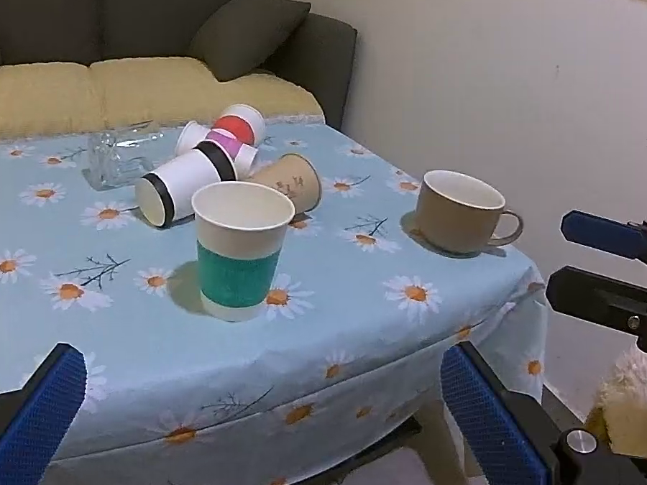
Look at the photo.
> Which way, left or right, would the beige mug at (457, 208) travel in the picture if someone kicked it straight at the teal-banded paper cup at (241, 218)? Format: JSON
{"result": "left"}
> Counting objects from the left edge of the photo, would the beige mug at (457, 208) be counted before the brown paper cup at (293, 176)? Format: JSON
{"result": "no"}
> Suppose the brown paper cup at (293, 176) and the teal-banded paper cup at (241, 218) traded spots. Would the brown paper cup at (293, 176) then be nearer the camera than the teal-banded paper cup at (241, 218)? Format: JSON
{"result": "yes"}
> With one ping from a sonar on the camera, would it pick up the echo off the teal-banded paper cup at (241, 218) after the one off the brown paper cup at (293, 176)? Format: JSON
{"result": "no"}
